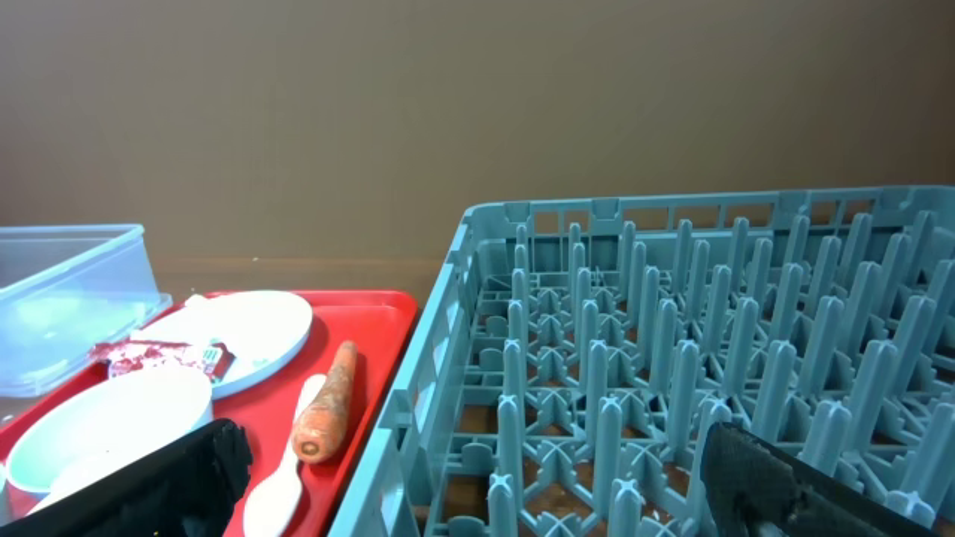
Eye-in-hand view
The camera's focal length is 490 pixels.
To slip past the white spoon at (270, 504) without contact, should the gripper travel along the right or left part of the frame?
right
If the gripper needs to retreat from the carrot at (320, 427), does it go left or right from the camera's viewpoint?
right
